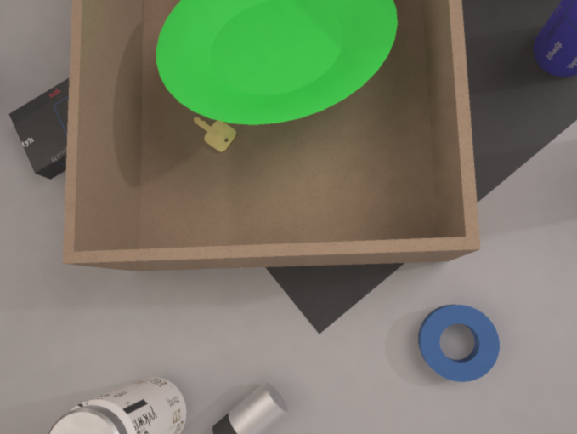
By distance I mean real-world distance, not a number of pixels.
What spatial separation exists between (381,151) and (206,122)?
17.4cm

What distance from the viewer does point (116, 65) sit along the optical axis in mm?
464

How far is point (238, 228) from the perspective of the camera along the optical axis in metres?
0.482

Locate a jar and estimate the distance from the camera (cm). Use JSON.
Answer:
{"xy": [115, 433], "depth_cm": 34.0}

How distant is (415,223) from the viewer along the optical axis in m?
0.461

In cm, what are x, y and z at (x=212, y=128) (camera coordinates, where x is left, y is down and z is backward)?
(7.5, -8.7, -49.8)

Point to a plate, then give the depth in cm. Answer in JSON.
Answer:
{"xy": [274, 43], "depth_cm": 43.8}

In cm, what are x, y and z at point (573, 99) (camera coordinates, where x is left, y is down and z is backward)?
(-25.5, -10.5, -46.2)

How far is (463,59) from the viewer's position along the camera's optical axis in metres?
0.358

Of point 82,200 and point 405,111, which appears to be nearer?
point 82,200

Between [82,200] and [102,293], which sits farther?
[102,293]

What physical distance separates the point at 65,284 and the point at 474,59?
45.2 cm

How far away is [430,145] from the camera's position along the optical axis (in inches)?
18.49

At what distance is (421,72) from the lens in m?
0.481

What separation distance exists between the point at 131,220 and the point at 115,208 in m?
0.034

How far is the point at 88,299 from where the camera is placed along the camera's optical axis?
495mm

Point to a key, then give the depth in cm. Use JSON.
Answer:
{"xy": [217, 134], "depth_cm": 49.6}

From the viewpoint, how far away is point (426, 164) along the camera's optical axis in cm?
46.7

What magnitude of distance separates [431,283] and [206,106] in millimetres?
248
